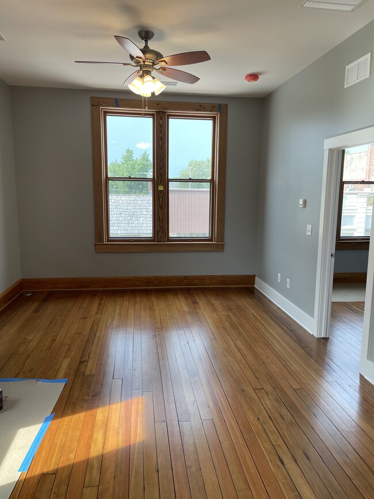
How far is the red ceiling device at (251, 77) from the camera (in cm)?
436.7
